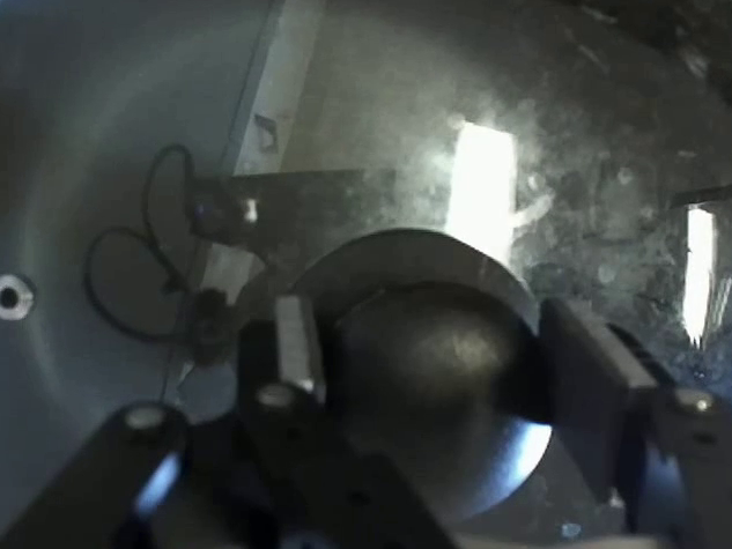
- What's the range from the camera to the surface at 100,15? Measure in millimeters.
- The camera is 190 millimeters from the surface at 100,15.
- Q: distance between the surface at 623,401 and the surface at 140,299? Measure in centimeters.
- Best guess: 11.5 centimeters.
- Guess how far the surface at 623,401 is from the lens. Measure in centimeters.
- Depth: 13.7 centimeters.
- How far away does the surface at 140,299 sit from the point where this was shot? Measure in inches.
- It's 8.0 inches away.
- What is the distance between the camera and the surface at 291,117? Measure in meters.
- Around 0.201 meters.
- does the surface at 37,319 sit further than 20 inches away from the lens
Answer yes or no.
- No
